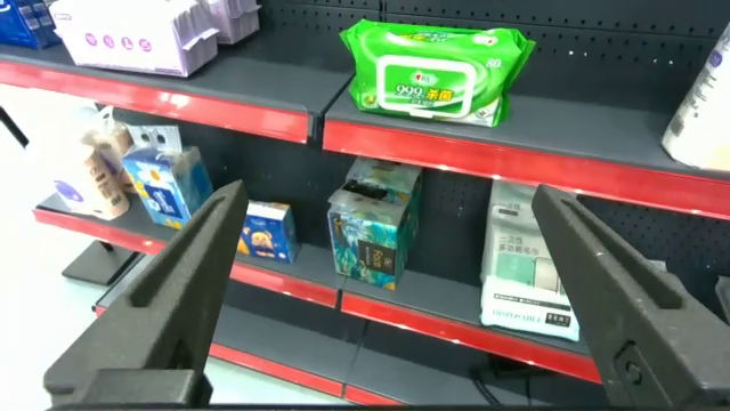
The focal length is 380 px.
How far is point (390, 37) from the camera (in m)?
0.428
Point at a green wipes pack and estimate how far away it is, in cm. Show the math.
Location: (435, 72)
Edge pixels: (356, 69), (515, 78)
Size in the image = sqrt((515 - 356)^2 + (78 - 69)^2) = 159 px
Physical size: about 18.6 cm
Depth = focal length * physical size / size in the image = 380 * 18.6 / 159 = 44.5 cm
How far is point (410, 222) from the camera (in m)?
0.736
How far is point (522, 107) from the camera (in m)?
0.512
